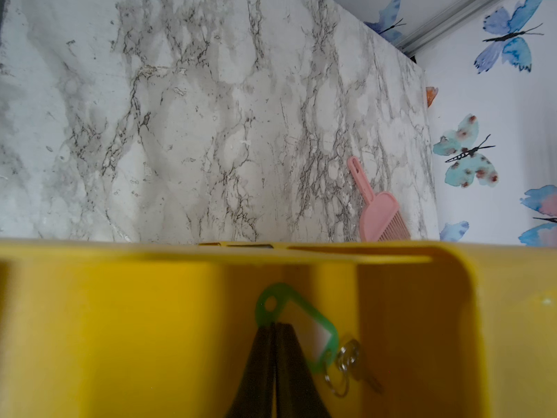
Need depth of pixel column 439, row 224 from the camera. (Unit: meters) 0.563 m
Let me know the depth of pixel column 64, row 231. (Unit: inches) 6.9 in
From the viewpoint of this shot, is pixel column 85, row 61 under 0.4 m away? Yes
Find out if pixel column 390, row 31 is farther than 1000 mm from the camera No
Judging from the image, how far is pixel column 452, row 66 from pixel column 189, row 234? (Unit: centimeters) 65.7 cm
